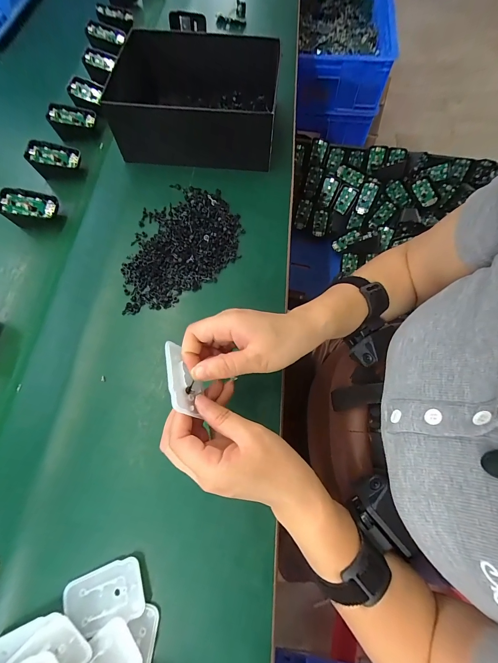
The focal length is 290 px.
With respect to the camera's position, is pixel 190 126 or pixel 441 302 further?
pixel 190 126

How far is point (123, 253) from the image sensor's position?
1.277 feet

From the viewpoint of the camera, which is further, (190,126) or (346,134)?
(346,134)

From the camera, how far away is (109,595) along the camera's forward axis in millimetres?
252

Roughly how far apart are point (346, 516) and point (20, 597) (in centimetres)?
29.2

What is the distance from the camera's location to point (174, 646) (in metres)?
0.255

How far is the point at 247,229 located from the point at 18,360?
334 mm

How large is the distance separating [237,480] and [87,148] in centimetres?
53.9

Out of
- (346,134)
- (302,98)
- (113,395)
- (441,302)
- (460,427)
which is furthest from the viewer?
(346,134)

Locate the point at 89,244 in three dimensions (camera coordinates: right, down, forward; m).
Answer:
(-0.221, -0.120, 0.399)

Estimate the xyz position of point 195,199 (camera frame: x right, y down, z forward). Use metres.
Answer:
(-0.078, -0.192, 0.418)

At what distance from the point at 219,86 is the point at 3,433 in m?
0.581

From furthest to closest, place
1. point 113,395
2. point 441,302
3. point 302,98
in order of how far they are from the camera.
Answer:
point 302,98 → point 113,395 → point 441,302

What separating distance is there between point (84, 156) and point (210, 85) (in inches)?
9.25

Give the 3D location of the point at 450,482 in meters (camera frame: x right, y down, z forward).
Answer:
(0.133, 0.100, 0.190)

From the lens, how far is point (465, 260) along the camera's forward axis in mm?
249

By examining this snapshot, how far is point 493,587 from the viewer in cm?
16.5

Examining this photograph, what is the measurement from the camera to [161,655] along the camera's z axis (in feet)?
0.817

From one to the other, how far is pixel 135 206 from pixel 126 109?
4.57 inches

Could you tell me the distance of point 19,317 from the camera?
0.360 meters

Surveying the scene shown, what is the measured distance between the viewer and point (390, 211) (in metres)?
0.630

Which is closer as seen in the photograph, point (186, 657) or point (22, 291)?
point (186, 657)

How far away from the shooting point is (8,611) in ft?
0.810
